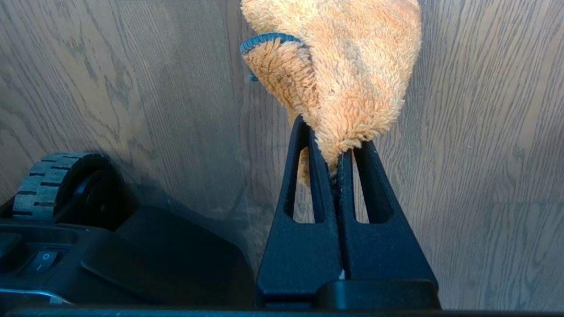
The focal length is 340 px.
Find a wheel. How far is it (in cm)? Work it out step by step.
Location: (72, 187)
Edge pixels: (21, 182), (124, 193)
Size in the image = sqrt((124 - 21)^2 + (193 - 182)^2) = 104 px
True size: about 13.4 cm
Distance from the camera = focal length * true size / size in the image = 340 * 13.4 / 104 = 43.8 cm
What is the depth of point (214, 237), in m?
0.54
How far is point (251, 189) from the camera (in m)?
0.51
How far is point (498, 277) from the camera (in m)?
0.57
